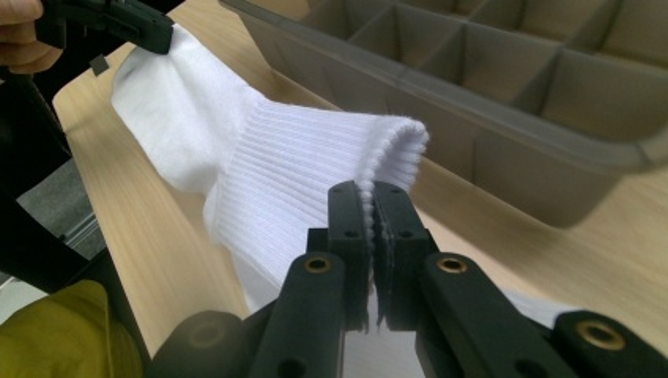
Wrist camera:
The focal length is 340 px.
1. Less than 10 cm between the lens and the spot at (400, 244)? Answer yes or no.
yes
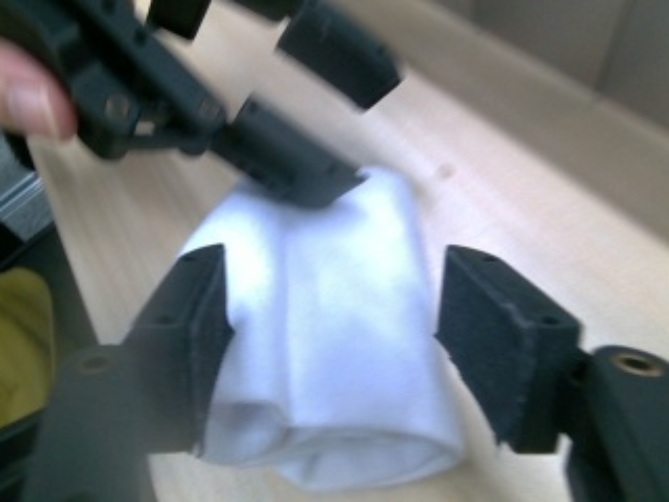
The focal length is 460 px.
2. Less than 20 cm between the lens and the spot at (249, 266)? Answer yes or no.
yes
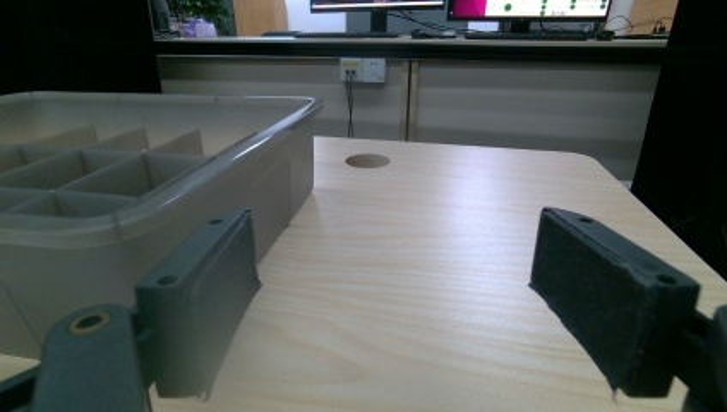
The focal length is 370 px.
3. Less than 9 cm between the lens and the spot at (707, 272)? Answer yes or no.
no
